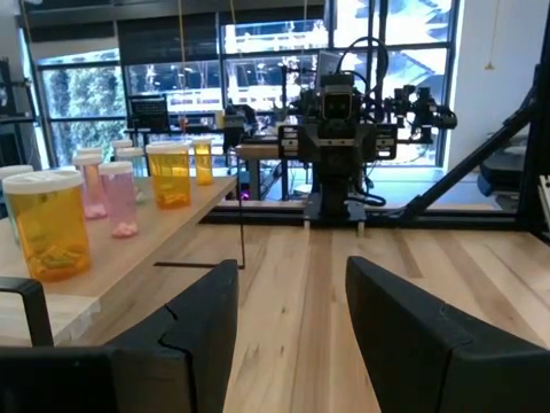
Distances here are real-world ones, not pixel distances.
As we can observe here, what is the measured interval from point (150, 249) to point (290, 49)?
4483mm

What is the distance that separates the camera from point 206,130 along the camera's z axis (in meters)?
4.535

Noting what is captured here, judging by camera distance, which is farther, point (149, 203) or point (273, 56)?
point (273, 56)

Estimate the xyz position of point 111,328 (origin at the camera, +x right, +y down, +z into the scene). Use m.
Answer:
(-0.196, 0.146, 0.433)

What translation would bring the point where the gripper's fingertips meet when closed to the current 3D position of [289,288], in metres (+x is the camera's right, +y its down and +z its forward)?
(0.015, 0.096, 0.416)

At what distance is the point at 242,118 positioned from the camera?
4.281 m

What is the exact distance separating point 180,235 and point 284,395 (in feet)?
0.566

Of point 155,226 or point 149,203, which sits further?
point 149,203

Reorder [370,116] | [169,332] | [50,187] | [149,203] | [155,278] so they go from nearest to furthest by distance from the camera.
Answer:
[169,332], [50,187], [149,203], [155,278], [370,116]

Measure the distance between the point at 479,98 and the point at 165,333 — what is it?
5100mm

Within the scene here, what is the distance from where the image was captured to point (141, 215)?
37.7 cm

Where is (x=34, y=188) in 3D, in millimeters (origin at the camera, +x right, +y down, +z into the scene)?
(-144, -11, 215)

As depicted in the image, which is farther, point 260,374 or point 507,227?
point 507,227

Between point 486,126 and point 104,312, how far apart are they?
5.050m

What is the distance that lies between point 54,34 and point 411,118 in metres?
5.341

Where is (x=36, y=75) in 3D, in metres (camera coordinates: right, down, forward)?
(-3.093, -1.699, 4.628)

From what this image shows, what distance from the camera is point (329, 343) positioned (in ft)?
1.329

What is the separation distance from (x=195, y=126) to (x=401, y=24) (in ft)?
8.762

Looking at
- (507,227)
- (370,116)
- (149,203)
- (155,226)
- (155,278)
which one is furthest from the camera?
(507,227)

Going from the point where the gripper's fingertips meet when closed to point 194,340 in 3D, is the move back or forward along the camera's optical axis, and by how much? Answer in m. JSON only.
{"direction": "back", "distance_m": 0.049}

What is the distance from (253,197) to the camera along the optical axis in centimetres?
214.8

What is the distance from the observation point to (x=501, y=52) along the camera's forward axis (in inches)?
167.44

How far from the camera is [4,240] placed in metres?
0.310

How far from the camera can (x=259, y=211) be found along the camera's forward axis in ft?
2.757

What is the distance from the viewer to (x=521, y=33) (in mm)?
4189

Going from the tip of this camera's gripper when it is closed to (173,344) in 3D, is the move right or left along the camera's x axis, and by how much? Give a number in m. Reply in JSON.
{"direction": "left", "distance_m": 0.021}

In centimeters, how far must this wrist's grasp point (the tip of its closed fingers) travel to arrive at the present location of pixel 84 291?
17.0
